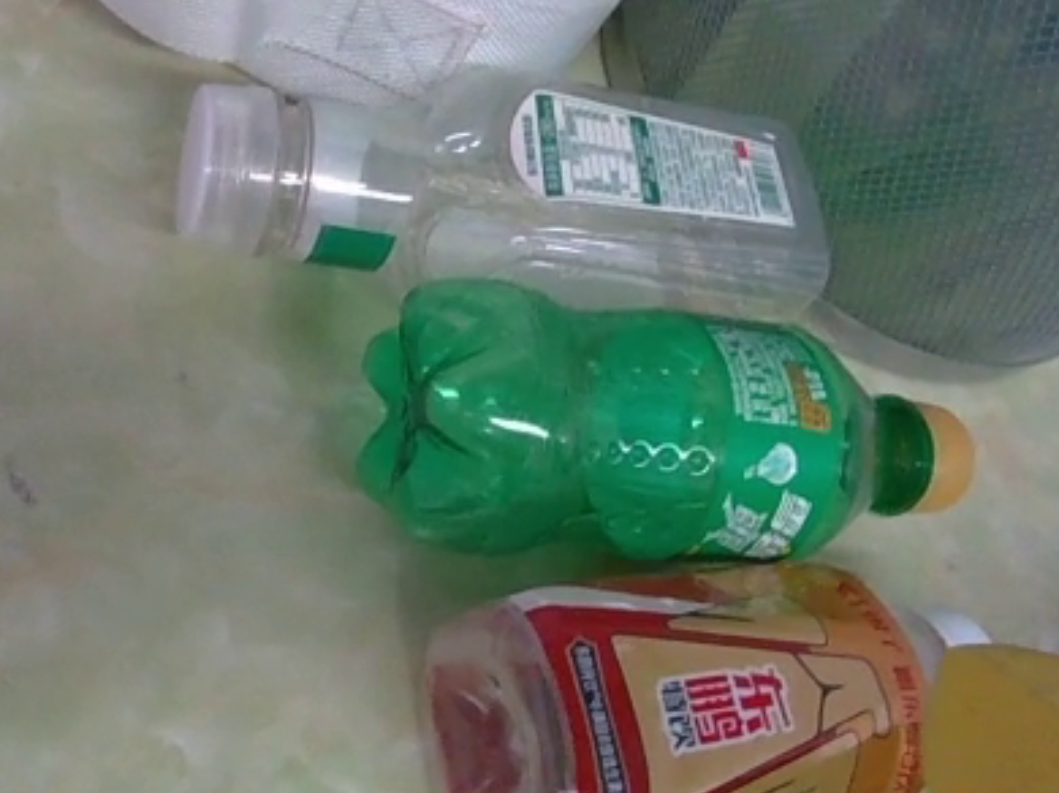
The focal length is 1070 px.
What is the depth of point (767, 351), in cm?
24.7
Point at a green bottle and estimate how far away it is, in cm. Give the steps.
Pixel: (655, 433)
Opposite edges: (661, 559), (672, 312)
Span in the image = √((672 − 661)² + (559 − 312)²) = 247 px
Real span ≈ 5.6 cm
Depth = focal length × real span ÷ span in the image = 1070 × 5.6 ÷ 247 = 24.3 cm
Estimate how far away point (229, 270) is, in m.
0.277
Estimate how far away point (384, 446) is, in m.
0.244
